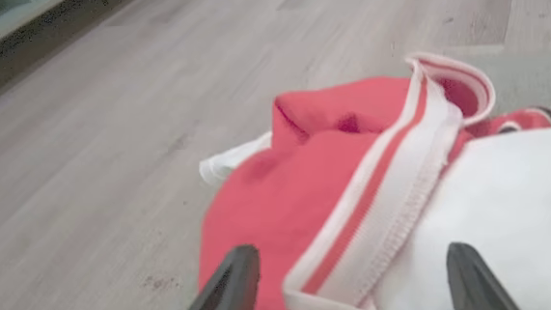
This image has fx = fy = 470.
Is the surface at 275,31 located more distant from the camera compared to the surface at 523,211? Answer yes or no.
Yes.

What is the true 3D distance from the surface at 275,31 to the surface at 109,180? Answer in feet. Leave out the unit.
2.3

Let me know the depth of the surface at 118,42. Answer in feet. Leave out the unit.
6.0

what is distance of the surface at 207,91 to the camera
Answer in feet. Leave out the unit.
4.2

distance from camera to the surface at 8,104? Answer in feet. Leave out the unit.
5.3

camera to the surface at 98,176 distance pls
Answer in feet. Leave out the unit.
3.6

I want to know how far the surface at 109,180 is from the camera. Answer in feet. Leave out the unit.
3.5

